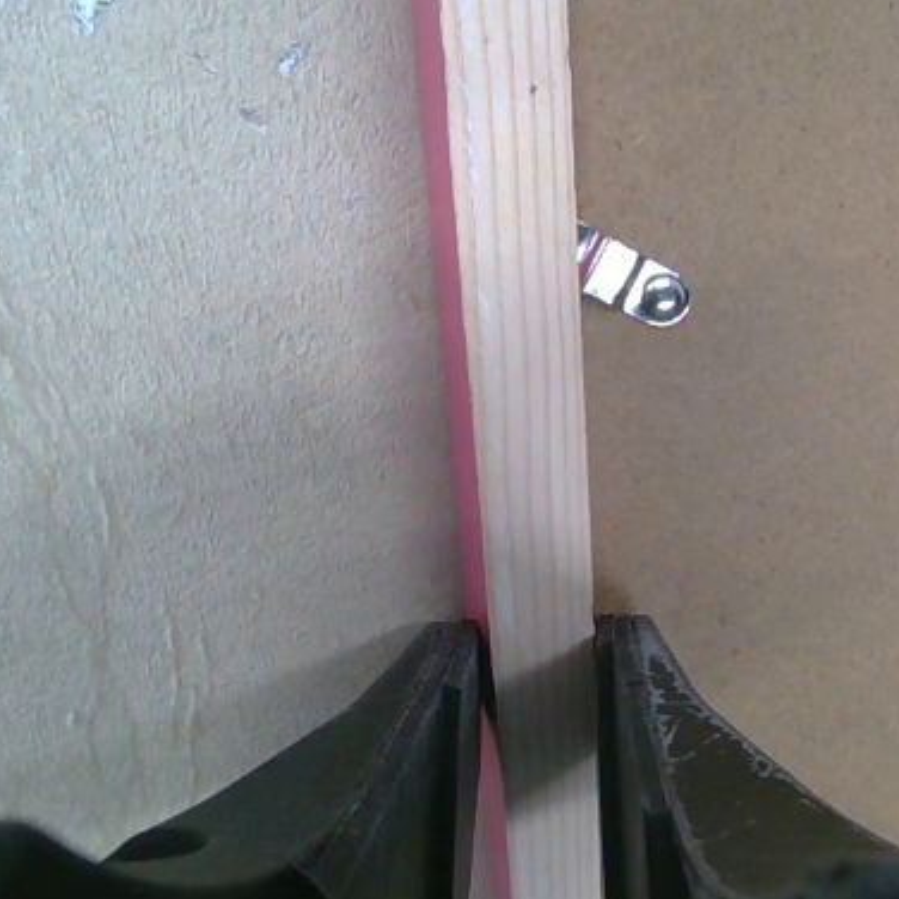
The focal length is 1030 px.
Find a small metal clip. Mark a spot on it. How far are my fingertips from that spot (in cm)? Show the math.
Where the fingertips would meet: pixel (545, 640), depth ~ 14.8 cm
Small metal clip: pixel (630, 278), depth ~ 13.3 cm
Forward = object depth - fingertip depth = 13.3 - 14.8 = -1.5 cm
Right of the fingertips ~ 1.2 cm
Down from the fingertips ~ -4.9 cm
Distance = sqrt(forward**2 + right**2 + down**2) = sqrt((-1.5)**2 + 1.2**2 + (-4.9)**2) = 5.3 cm
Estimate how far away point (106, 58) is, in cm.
11.7
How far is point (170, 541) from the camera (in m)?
0.136
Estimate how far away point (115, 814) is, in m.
0.145
